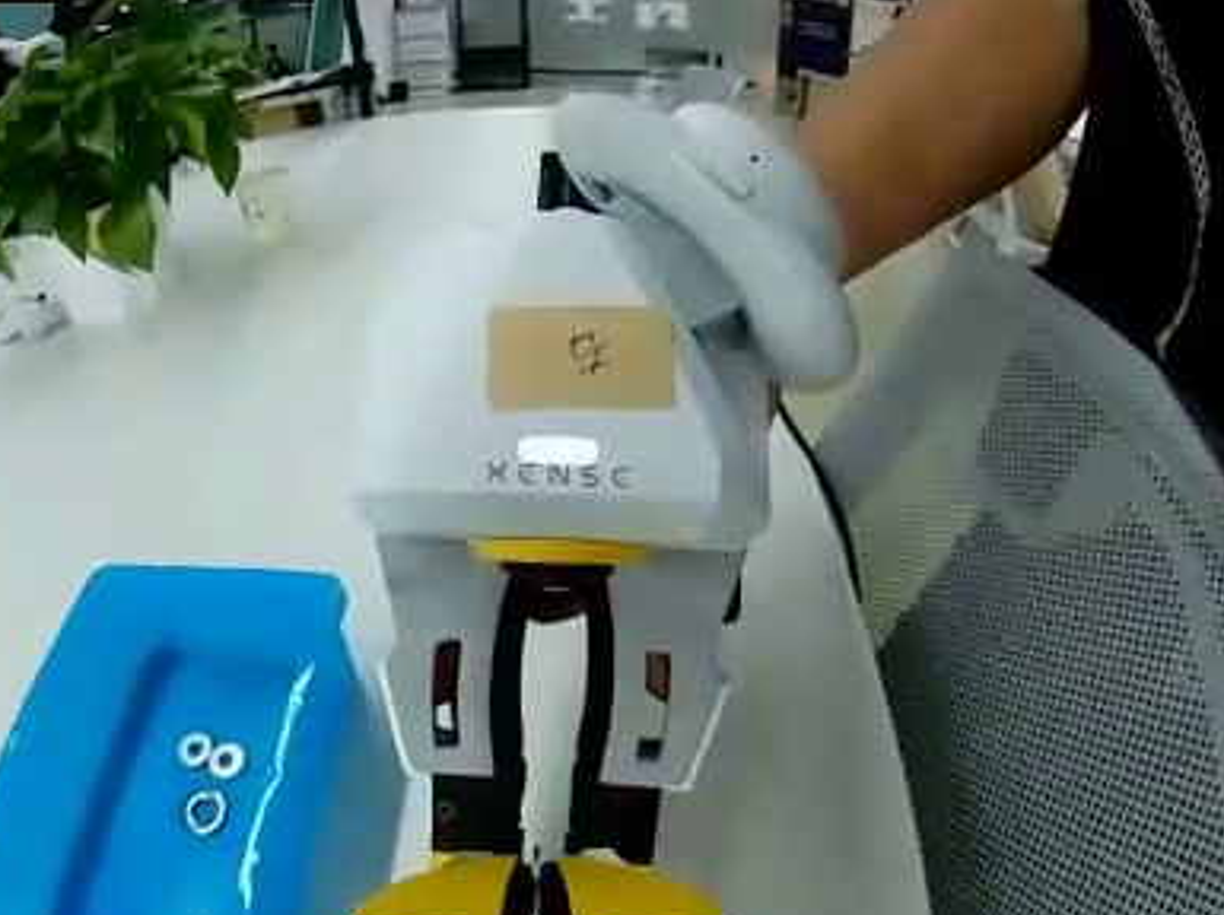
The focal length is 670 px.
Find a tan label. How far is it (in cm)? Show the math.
Location: (583, 357)
Endpoints: (488, 359), (675, 359)
Size in pixels = 675 - 488 = 187 px
True size ~ 2.5 cm
Distance = focal length * true size / size in pixels = 670 * 2.5 / 187 = 9.0 cm
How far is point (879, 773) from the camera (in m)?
0.23
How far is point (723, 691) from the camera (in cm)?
15.5
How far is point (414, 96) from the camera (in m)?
5.33
